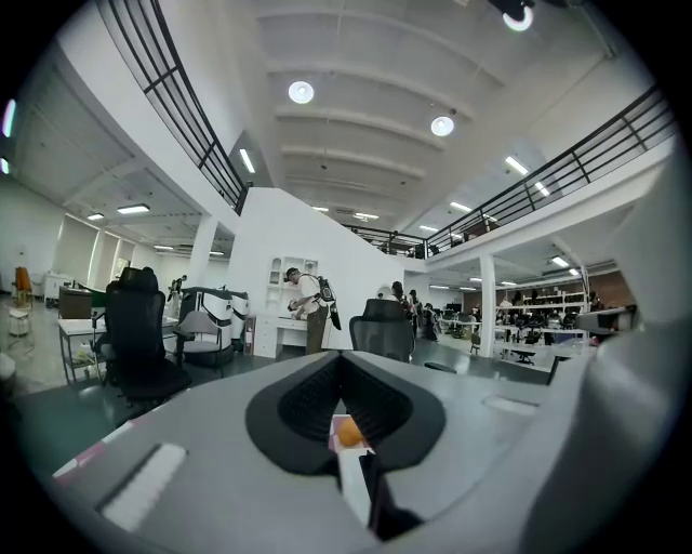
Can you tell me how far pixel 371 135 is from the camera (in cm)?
444.7

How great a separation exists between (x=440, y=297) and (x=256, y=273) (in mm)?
7114

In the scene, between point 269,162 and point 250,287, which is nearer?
point 250,287

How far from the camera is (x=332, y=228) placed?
3725 millimetres

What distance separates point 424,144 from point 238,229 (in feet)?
20.865

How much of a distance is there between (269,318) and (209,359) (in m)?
1.177

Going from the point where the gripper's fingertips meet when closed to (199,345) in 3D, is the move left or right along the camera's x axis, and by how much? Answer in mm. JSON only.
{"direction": "left", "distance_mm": 1635}

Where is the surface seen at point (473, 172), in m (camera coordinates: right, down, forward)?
(4.691, -3.689, 4.343)

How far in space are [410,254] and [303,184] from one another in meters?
5.710

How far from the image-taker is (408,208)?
7596 millimetres

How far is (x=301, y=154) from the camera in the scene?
5.338 m

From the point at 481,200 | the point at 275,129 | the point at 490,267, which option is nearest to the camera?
the point at 490,267

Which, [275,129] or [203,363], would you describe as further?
[275,129]

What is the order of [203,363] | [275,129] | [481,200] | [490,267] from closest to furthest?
[203,363]
[490,267]
[275,129]
[481,200]

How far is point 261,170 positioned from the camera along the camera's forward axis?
5186mm

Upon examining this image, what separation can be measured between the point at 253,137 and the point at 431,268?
7079 millimetres

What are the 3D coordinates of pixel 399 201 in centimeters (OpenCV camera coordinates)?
(287.2, -368.5, 752.2)

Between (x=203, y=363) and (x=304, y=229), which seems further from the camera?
(x=304, y=229)

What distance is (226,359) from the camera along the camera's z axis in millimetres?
1986

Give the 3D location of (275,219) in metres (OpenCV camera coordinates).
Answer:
(-1.576, -1.330, 3.591)

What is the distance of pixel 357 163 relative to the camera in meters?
5.660

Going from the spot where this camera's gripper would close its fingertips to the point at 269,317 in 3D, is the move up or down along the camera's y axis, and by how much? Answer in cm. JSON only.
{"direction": "down", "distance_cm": 69.0}

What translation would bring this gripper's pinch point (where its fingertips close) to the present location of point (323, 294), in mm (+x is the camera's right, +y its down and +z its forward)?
(-273, 230, 2242)

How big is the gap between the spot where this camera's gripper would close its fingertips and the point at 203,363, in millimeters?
2752

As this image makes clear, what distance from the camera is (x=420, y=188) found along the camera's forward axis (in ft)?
21.270

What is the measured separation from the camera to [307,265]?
3422mm

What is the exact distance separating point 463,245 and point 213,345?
220.74 inches
